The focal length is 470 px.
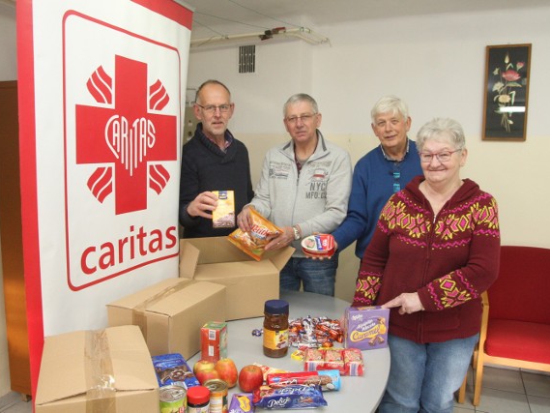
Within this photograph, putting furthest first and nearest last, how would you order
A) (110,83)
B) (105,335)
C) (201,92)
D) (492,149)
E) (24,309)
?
1. (492,149)
2. (24,309)
3. (201,92)
4. (110,83)
5. (105,335)

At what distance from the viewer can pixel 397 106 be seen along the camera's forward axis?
2150mm

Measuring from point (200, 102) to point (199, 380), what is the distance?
1329mm

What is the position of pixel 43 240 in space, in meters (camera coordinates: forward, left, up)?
(1.35, 0.67, -0.10)

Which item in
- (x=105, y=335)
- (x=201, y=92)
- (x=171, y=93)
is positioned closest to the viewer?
(x=105, y=335)

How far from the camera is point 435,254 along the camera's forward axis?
5.26ft

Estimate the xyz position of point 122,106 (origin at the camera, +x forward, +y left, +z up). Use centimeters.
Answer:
(160, 52, 34)

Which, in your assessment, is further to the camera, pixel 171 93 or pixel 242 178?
pixel 242 178

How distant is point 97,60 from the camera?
1.49 meters

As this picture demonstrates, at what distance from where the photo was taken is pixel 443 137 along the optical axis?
160cm

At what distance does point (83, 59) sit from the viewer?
1435mm

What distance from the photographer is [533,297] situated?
9.80 feet

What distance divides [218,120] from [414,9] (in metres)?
1.83

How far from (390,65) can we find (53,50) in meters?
2.60

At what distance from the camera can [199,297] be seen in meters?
1.58

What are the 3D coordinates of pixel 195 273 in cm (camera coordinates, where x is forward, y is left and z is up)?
(191, 32, -27)

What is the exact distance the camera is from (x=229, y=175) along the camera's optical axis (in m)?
2.28

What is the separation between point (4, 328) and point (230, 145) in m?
1.82

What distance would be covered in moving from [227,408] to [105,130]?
945mm

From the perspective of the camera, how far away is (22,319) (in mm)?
2705

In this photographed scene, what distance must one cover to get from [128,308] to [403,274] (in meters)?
0.94

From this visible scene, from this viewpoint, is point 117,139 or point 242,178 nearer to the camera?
point 117,139
